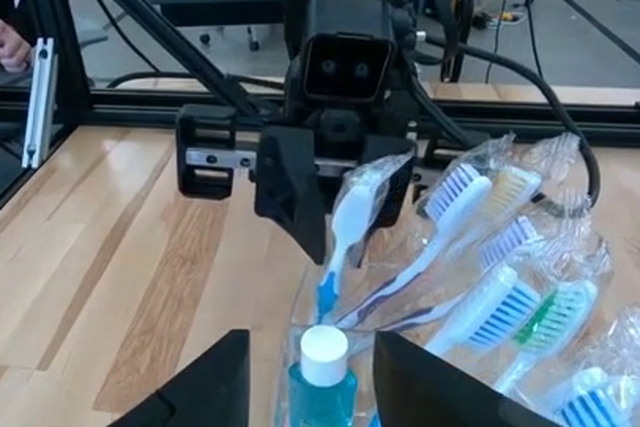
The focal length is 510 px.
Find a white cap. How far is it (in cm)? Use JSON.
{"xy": [323, 339], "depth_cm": 24.3}
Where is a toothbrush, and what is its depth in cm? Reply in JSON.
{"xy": [549, 333], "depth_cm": 16.4}
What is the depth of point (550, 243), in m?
0.166
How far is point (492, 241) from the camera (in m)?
0.196
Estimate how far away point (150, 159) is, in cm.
56.7
